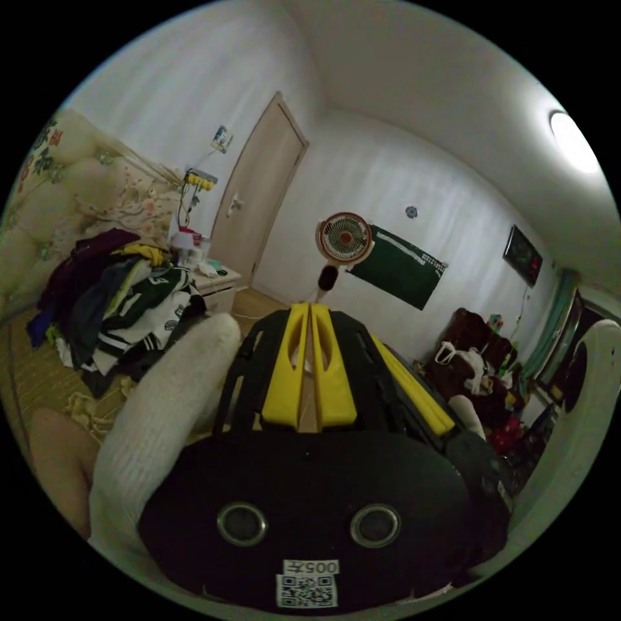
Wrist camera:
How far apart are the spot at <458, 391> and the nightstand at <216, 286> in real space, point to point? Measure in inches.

about 137.5 inches

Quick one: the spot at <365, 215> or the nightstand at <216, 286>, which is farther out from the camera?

the spot at <365, 215>

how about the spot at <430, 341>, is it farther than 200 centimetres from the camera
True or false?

true

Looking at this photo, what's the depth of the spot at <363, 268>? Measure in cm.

about 312.9 centimetres

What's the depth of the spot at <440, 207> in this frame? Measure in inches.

about 96.8 inches

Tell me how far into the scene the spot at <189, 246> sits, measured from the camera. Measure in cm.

about 129.6 centimetres

